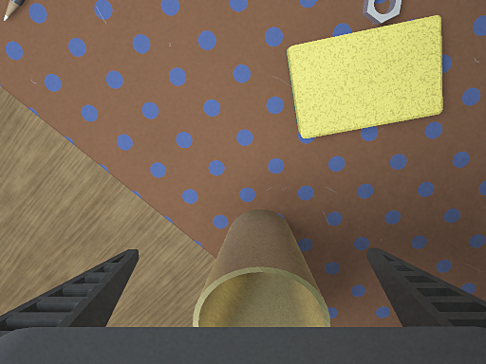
**Question:** In this picture, how far from the camera is point (44, 203)? (Unit: inches) Round it.
**Answer:** about 43 in

**Question:** Give me the depth of the cup seen at (260, 291). (Unit: inches) Round it.
**Answer:** about 10 in

**Question:** What is the Euclidean distance between the cup seen at (260, 291) and the sponge seen at (367, 78)? (Unit: inches) Round it.
**Answer:** about 6 in

**Question:** If I drew a straight line from point (240, 85) to the nut seen at (379, 17), how long would it be? (Unit: inches) Round it.
**Answer:** about 4 in

**Question:** I need to know: is point (43, 285) nearer the camera than point (436, 87) is? Return a boolean.
**Answer:** false

**Question:** Using depth, how far is point (43, 285) from point (64, 159)? (Unit: inches) Round it.
**Answer:** about 19 in

**Question:** What's the range from the camera to the nut seen at (379, 17)? (Unit: inches) Round it.
**Answer:** about 8 in

**Question:** In this image, which is closer: the sponge seen at (367, 78) or point (64, 159)?
**Answer:** the sponge seen at (367, 78)

